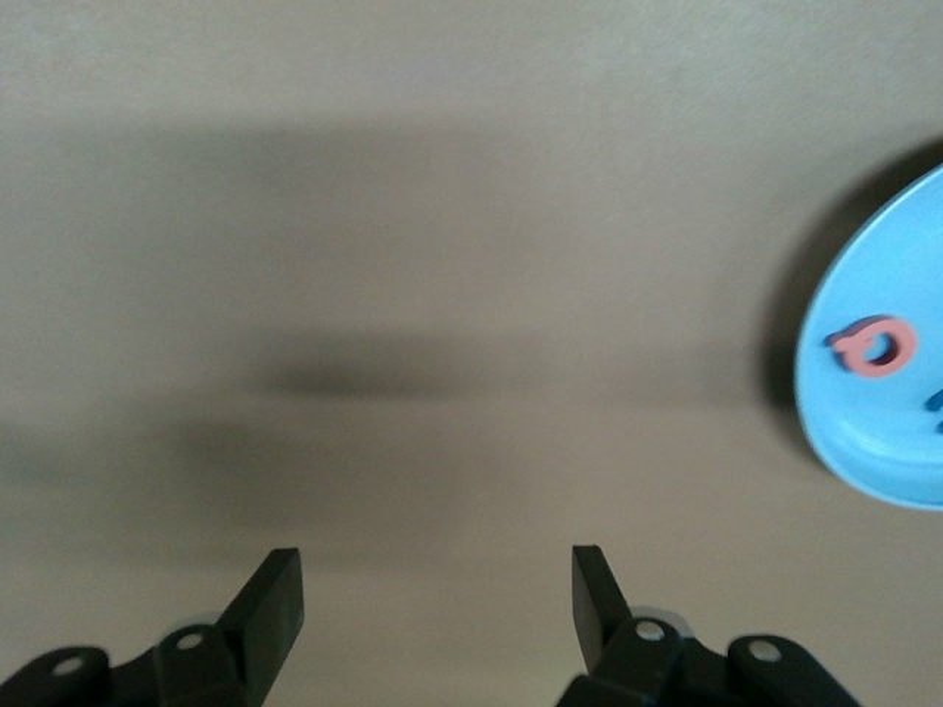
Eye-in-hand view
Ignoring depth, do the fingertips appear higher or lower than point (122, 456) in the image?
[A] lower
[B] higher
A
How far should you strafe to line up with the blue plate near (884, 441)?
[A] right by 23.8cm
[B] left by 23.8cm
A
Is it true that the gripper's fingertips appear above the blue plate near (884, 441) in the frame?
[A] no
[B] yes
A
